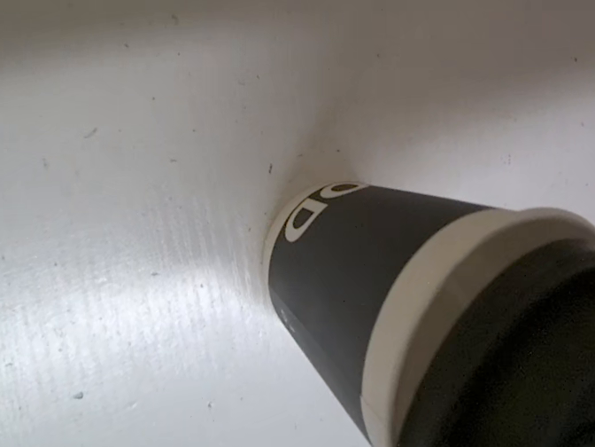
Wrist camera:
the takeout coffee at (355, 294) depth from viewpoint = 180 mm
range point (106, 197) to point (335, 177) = 96 mm
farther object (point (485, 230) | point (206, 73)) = Point (206, 73)
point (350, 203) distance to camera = 220 mm
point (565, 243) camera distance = 148 mm
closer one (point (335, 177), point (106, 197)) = Point (106, 197)
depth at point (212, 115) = 225 mm
